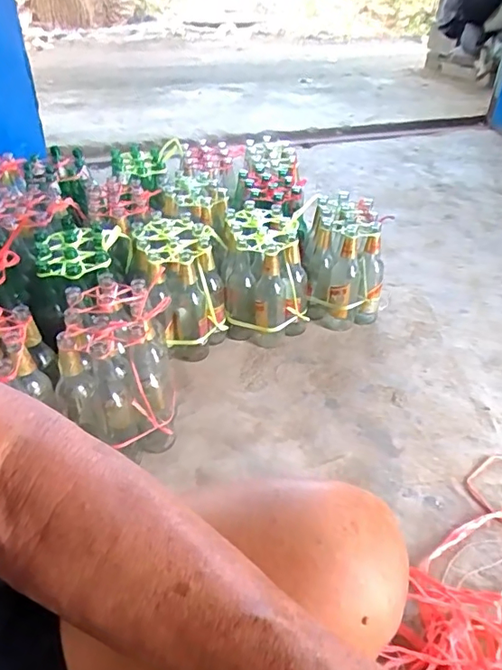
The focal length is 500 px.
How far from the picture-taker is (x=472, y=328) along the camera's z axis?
131.5 centimetres

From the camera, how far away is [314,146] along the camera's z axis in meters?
2.46

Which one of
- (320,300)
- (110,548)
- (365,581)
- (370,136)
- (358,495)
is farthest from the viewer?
(370,136)

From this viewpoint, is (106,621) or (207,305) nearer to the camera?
(106,621)

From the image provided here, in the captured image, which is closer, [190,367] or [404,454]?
[404,454]

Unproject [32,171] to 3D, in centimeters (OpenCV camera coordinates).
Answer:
(-63.0, -47.2, 144.8)

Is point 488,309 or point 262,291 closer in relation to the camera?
point 262,291

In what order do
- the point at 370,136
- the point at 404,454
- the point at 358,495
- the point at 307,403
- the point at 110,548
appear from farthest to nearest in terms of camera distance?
the point at 370,136 > the point at 307,403 > the point at 404,454 > the point at 358,495 > the point at 110,548

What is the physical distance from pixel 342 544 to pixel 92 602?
12.8 centimetres

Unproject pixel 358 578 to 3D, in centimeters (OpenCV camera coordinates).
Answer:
(5.7, 12.8, 26.5)

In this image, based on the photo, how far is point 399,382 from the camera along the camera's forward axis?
1.13m

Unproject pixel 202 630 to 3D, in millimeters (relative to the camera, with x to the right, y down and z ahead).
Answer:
(-20, 123, 210)

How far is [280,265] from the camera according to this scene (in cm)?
112.9

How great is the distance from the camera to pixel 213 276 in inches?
43.67

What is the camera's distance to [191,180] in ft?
4.66

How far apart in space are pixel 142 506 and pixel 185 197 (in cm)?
112.7

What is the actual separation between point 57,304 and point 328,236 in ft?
2.04

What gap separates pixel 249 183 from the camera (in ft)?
4.42

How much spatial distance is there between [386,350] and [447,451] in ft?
1.02

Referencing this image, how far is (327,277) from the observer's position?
1.26m

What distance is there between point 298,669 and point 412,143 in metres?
2.72

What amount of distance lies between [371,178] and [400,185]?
0.13 meters

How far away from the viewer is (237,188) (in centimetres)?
143.4
